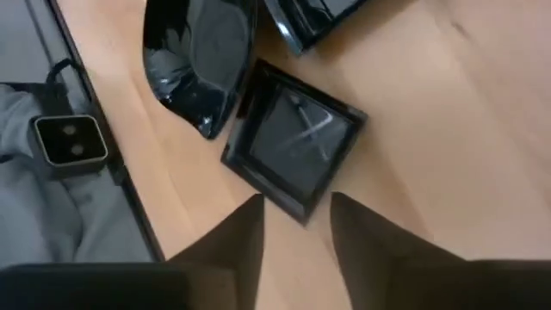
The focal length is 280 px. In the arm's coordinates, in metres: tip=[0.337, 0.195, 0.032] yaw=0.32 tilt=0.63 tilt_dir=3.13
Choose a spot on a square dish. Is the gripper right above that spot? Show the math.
Square dish: pixel (293, 151)
Going straight down, the gripper lands at: (331, 187)
Gap right in the image ≈ -0.021 m
Gap up in the image ≈ 0.016 m
Image right, in the arm's axes = (cos(yaw), sin(yaw)) = (cos(0.32), sin(0.32)) = (0.949, 0.315)
Image up, in the arm's axes = (-sin(yaw), cos(yaw)) = (-0.315, 0.949)
Move = gap right × image right + gap up × image up = -0.021 × (0.949, 0.315) + 0.016 × (-0.315, 0.949) = (-0.025, 0.009) m
New position = tip + move = (0.337, 0.195) + (-0.025, 0.009) = (0.312, 0.204) m
Length of the move = √((-0.025)² + 0.009²) = 0.027 m
Lined up (within 0.02 m)? 0.027 ≥ 0.02, so no
